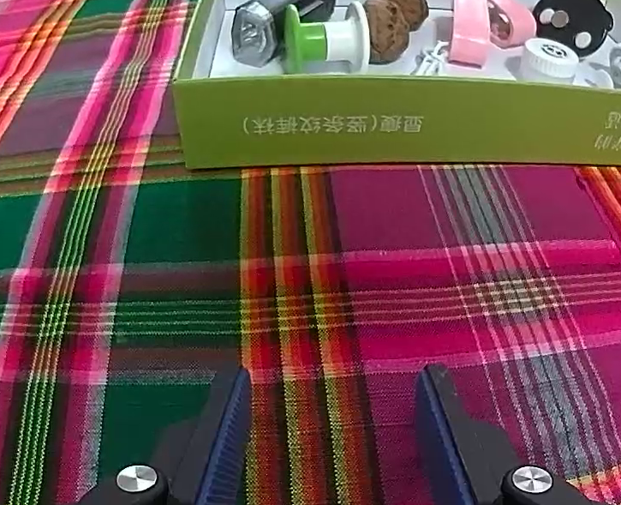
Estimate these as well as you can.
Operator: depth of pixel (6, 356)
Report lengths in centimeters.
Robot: Estimated at 13.2 centimeters.
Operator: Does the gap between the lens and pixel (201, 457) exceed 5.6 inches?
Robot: no
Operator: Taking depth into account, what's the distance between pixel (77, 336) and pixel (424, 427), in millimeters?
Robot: About 96 millimeters, straight-line.
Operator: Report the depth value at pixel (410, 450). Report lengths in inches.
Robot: Maybe 4.6 inches.
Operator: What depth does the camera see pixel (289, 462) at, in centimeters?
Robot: 11.5 centimeters.
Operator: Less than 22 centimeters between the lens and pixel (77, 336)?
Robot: yes
